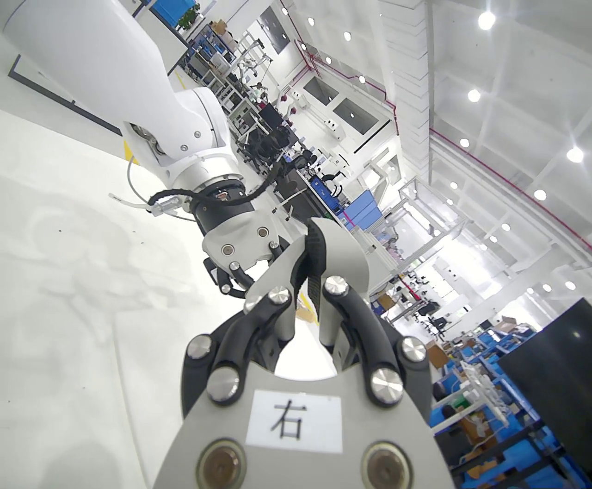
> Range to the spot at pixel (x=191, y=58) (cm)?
The distance between the lens and the spot at pixel (x=191, y=58) is 442.7cm.
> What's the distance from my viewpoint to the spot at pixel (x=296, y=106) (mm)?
The spot at pixel (x=296, y=106) has a depth from the camera of 6155mm.
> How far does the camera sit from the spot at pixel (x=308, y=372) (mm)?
Measured from the camera, the spot at pixel (x=308, y=372) is 426mm away.
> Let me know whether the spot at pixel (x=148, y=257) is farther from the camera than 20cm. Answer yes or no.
Yes.
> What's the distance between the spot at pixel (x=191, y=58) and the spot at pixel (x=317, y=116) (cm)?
The actual distance between the spot at pixel (x=191, y=58) and the spot at pixel (x=317, y=116) is close to 324.5cm.
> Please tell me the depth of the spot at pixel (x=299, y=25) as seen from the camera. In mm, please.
The spot at pixel (x=299, y=25) appears at a camera distance of 5683mm.
